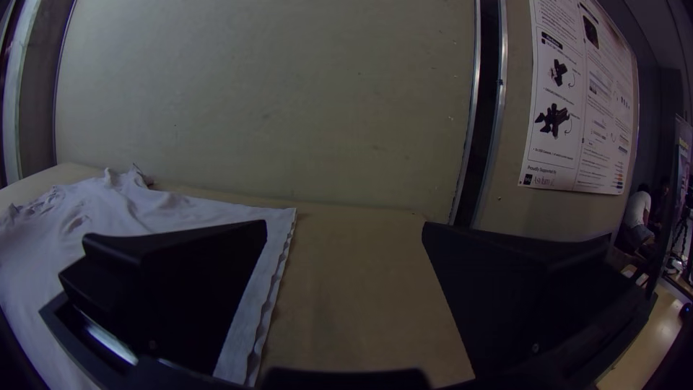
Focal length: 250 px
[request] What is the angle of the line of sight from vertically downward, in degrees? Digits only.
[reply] 71
